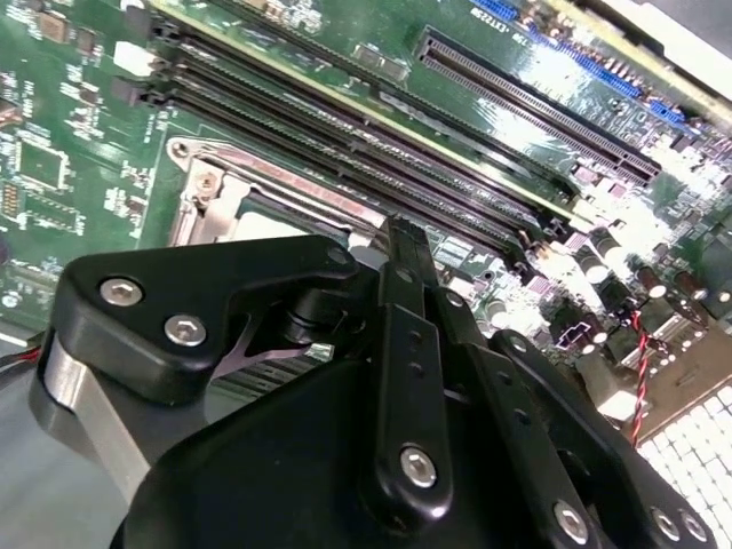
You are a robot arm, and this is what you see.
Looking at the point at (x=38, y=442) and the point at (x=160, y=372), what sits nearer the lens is the point at (x=160, y=372).
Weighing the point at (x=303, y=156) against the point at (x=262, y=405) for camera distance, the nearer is the point at (x=262, y=405).
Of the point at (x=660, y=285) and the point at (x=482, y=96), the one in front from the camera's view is the point at (x=482, y=96).
